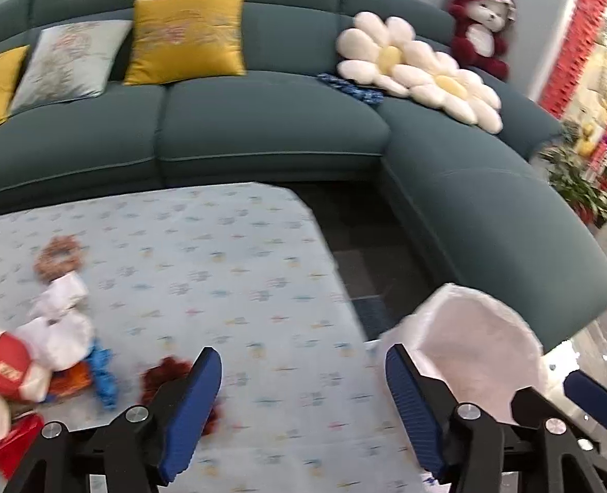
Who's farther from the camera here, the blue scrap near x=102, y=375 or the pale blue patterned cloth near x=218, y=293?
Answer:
That's the pale blue patterned cloth.
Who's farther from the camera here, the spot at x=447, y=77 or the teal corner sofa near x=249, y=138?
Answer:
That's the spot at x=447, y=77.
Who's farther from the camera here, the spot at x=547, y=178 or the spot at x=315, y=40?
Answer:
That's the spot at x=547, y=178.
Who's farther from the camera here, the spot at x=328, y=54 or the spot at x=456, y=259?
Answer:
That's the spot at x=328, y=54.
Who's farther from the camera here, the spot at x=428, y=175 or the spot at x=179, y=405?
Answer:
That's the spot at x=428, y=175.
